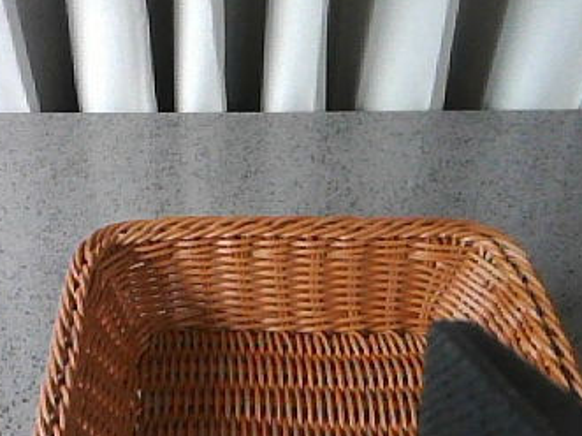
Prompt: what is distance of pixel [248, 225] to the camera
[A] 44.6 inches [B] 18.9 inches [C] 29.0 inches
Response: [B]

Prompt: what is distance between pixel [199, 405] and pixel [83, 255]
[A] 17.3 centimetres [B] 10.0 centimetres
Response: [B]

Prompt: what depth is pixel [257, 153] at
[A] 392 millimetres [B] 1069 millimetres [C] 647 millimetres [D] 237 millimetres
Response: [C]

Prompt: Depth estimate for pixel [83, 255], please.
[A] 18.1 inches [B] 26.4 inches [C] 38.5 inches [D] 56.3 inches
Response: [A]

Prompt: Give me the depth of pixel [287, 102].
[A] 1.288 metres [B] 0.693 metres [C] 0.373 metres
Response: [B]

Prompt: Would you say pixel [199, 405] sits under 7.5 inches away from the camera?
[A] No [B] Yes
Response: [A]

